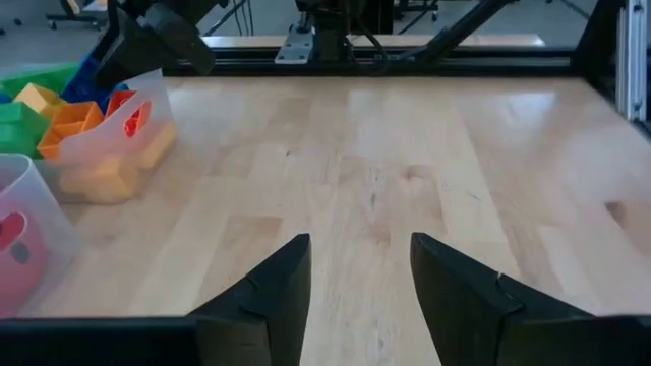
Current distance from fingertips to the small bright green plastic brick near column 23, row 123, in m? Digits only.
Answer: 0.311
